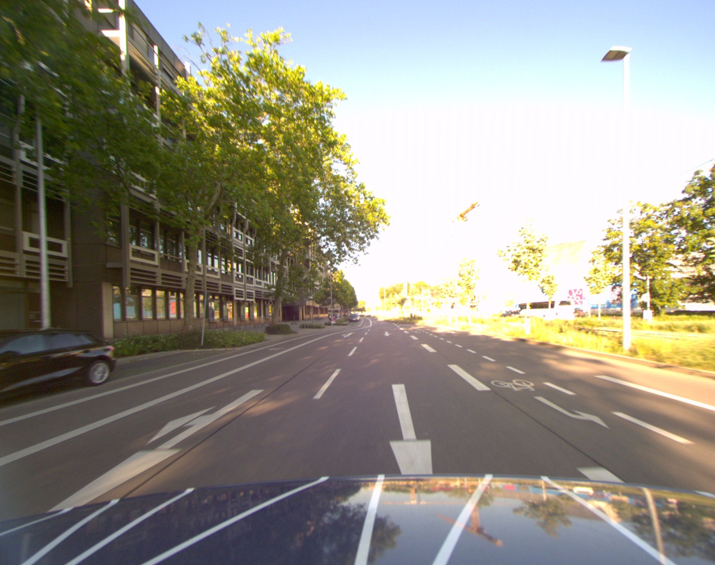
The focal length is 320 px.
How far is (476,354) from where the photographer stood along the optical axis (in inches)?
434

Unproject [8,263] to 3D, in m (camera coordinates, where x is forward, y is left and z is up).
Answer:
(15.13, 14.95, 0.71)

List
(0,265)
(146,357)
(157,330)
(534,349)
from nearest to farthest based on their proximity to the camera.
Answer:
(534,349) < (146,357) < (0,265) < (157,330)

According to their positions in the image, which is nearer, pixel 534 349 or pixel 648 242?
pixel 534 349

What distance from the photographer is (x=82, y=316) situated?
17421mm

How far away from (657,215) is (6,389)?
53.1 m

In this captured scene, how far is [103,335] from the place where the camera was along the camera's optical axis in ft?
57.1

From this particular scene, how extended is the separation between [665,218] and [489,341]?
37292mm

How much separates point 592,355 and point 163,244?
2499 centimetres

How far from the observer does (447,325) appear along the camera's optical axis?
30136 millimetres

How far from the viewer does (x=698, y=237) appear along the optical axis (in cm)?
2998

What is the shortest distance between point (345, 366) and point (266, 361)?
3.72 metres

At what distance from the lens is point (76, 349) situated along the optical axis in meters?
7.87

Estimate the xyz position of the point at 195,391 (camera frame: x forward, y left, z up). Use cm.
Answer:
(754, 377, -259)

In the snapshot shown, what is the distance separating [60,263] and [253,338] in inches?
384

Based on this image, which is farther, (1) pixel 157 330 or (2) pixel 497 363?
(1) pixel 157 330

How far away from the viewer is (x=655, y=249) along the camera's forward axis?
32438 millimetres

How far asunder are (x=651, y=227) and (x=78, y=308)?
176 feet

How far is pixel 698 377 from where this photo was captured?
18.7ft

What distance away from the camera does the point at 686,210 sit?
2956cm

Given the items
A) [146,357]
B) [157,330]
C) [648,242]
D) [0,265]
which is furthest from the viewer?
[648,242]

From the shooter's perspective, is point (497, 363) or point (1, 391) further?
point (497, 363)

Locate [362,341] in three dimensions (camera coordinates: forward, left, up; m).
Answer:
(18.31, -0.34, -3.50)
